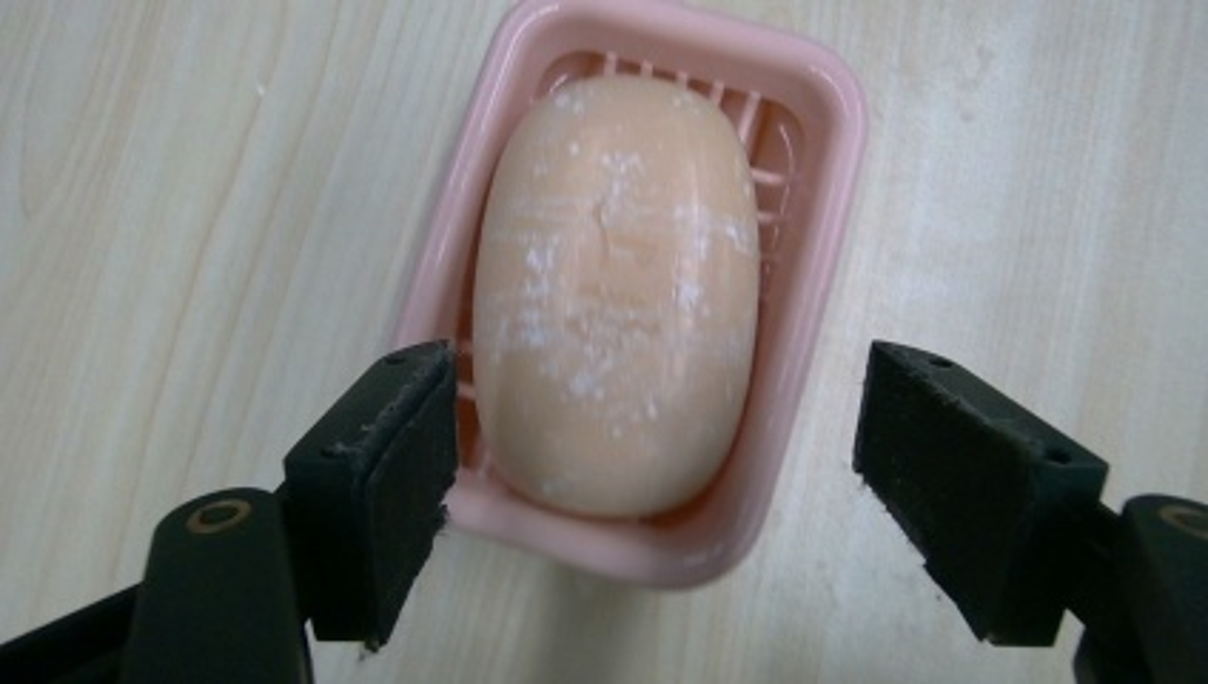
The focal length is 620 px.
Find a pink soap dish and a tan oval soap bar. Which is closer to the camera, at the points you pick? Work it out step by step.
Pink soap dish: pixel (782, 86), depth ≈ 13.9 cm
Tan oval soap bar: pixel (619, 249), depth ≈ 11.8 cm
Compare the depths: 11.8 < 13.9
Closer to the camera: tan oval soap bar
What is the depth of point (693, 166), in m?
0.121
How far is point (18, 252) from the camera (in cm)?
16.7
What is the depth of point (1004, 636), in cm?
7.3
